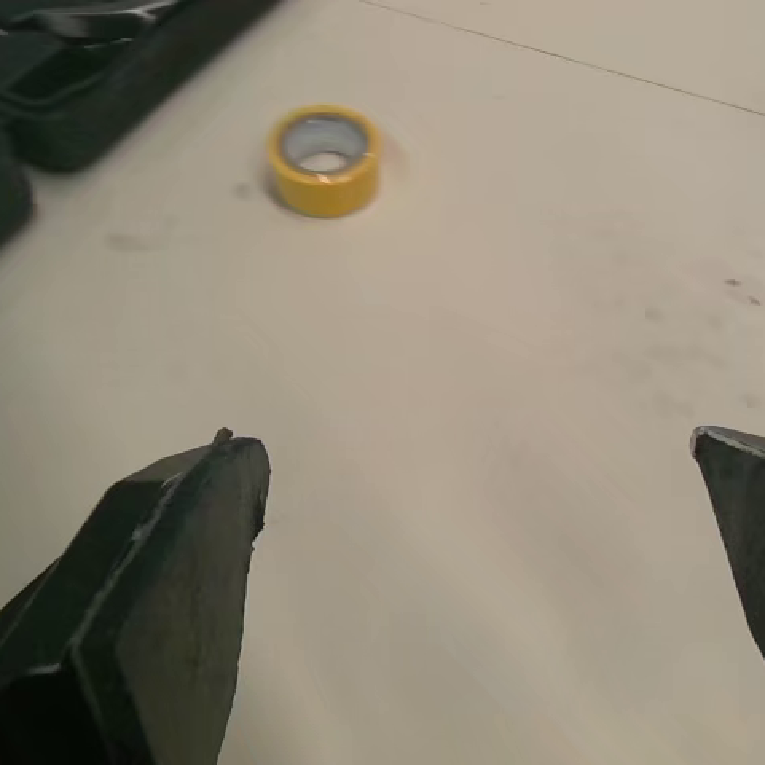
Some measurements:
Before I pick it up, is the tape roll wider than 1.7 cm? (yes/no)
yes

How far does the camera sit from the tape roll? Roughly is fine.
26 cm

